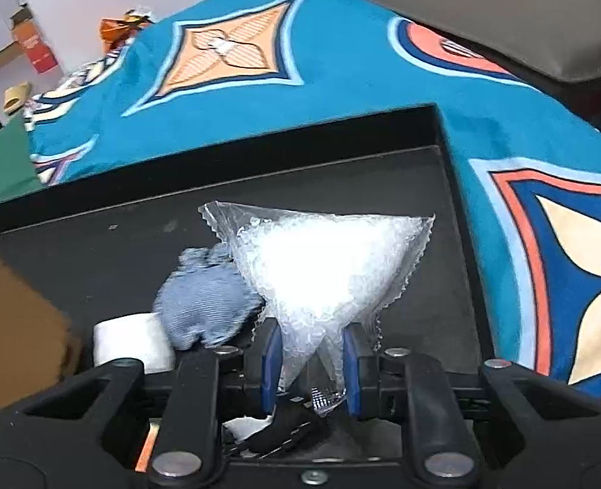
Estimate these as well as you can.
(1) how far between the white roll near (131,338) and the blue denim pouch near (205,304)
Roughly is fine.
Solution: about 0.04 meters
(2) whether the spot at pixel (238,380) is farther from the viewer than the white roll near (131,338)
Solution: no
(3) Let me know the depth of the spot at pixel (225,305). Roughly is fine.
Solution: about 0.24 meters
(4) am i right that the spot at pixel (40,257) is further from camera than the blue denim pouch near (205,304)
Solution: yes
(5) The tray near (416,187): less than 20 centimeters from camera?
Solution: no
